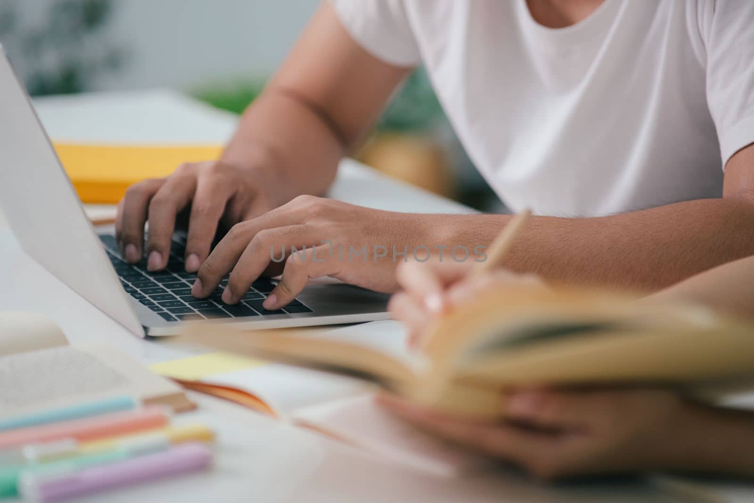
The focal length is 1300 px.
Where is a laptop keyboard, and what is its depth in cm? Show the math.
Pixel: (179, 286)
Edges: (110, 261), (311, 311)
Apparent span = √((311 - 110)² + (311 - 261)²) = 207 px
True span ≈ 17.3 cm
Depth = focal length · true span / apparent span = 1300 · 17.3 / 207 = 108.6 cm
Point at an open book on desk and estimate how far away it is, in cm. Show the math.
Pixel: (324, 398)
Edges: (154, 364), (485, 461)
Apparent span = √((485 - 154)² + (461 - 364)²) = 345 px
True span ≈ 22.7 cm
Depth = focal length · true span / apparent span = 1300 · 22.7 / 345 = 85.5 cm
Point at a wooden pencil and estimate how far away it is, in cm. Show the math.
Pixel: (502, 243)
Edges: (473, 277), (529, 210)
Apparent span = √((529 - 473)² + (277 - 210)²) = 87 px
True span ≈ 5.3 cm
Depth = focal length · true span / apparent span = 1300 · 5.3 / 87 = 79.2 cm
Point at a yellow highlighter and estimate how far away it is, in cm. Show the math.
Pixel: (118, 443)
Edges: (23, 456), (212, 431)
Apparent span = √((212 - 23)² + (456 - 431)²) = 191 px
True span ≈ 11.2 cm
Depth = focal length · true span / apparent span = 1300 · 11.2 / 191 = 76.2 cm
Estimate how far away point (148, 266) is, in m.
1.16
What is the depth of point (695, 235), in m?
1.09
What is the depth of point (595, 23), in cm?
137.2
